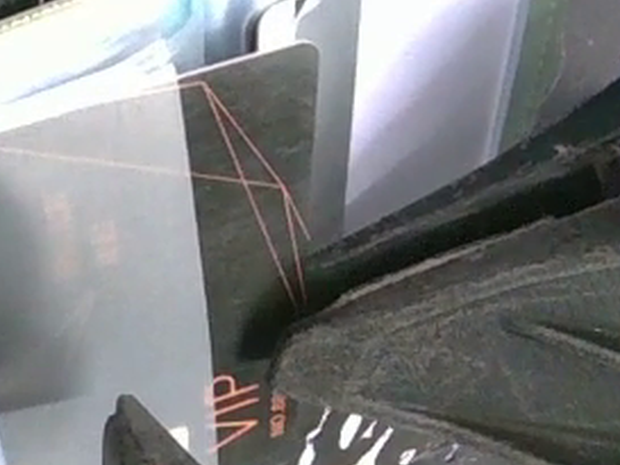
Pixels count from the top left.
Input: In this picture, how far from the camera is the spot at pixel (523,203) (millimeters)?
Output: 169 mm
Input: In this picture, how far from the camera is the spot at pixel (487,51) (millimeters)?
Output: 193 mm
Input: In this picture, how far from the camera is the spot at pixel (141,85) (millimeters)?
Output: 136 mm
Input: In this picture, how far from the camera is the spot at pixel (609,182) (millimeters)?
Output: 167 mm
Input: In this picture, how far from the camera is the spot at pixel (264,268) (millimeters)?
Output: 171 mm
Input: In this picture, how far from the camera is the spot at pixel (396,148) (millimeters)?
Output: 184 mm
